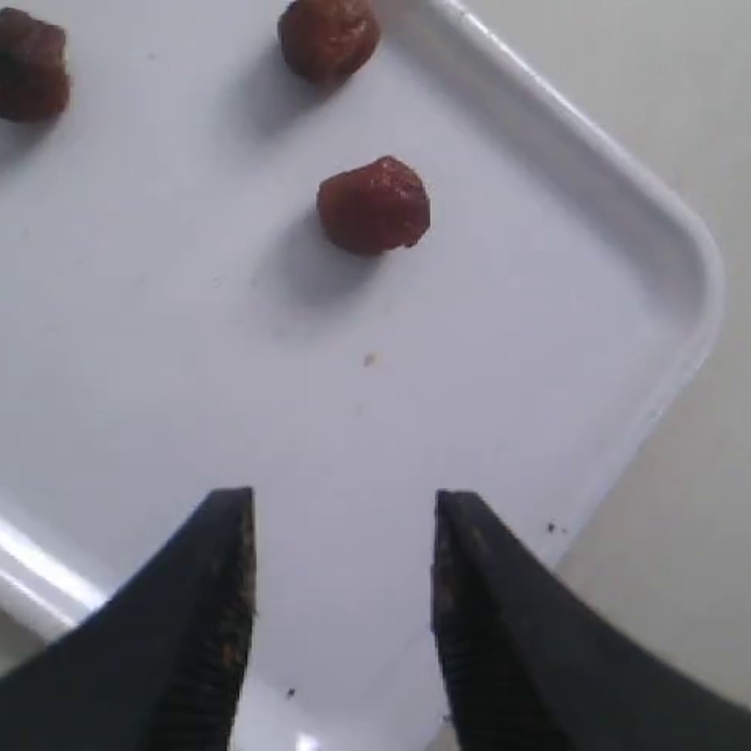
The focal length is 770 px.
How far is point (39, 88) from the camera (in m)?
0.185
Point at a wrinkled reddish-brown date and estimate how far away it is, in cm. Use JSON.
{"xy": [374, 204], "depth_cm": 18.9}
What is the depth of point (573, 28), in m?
0.222
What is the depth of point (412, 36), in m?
0.213
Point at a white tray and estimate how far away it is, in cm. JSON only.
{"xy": [107, 324], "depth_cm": 19.7}
